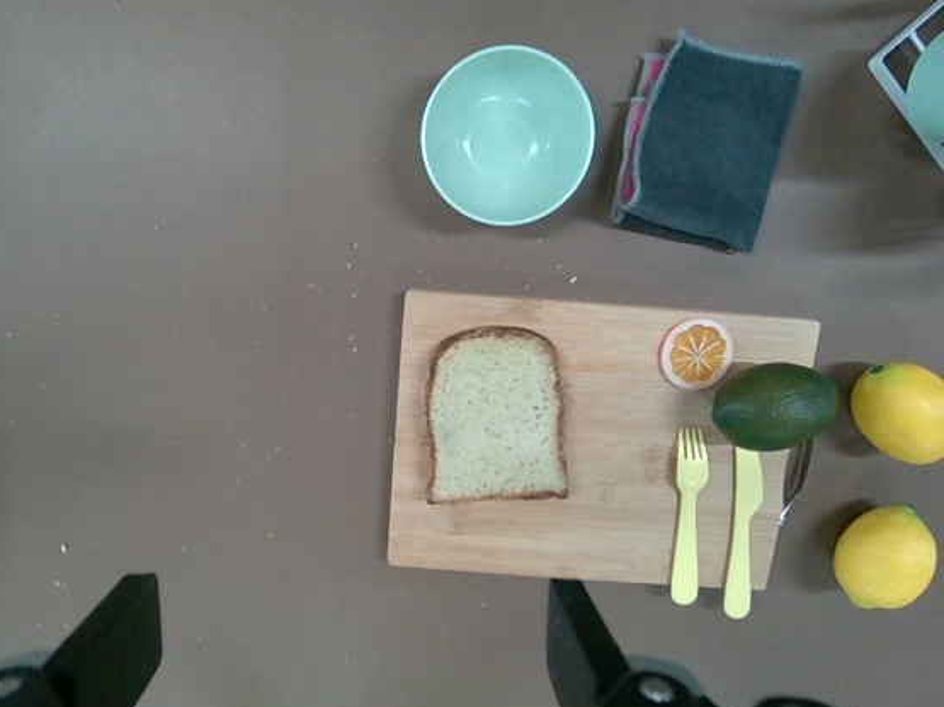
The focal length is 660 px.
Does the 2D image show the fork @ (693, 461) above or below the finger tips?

Above

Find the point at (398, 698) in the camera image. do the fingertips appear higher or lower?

Higher

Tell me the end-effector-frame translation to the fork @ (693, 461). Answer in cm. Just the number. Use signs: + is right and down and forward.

(24.7, 6.8, 35.5)

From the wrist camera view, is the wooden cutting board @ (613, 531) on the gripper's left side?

No

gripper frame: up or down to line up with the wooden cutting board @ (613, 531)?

down

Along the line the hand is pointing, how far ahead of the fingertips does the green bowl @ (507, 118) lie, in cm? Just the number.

34.3

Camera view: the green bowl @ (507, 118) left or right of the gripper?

right

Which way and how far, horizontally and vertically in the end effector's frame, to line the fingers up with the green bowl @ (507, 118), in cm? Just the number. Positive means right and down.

(9.0, -19.5)

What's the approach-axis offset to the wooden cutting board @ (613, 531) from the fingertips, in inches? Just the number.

14.8

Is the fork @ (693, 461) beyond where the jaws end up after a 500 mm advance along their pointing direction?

No

